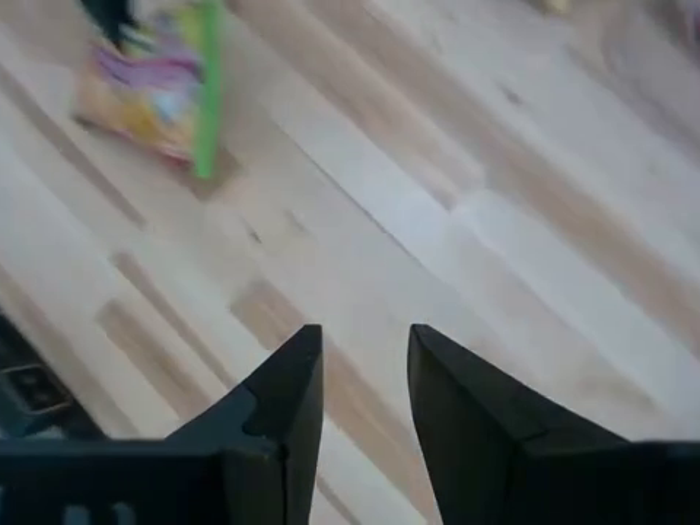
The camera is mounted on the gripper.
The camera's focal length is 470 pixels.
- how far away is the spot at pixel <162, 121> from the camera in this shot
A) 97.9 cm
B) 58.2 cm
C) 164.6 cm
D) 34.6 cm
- D
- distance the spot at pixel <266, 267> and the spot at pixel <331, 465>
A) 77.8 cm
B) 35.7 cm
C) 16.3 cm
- C
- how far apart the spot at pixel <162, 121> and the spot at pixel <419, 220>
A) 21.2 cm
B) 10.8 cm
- A
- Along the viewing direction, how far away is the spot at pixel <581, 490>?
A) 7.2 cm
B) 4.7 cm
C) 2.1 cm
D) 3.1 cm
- B
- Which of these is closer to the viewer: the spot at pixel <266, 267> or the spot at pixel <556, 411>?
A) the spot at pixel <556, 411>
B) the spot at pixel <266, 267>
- A
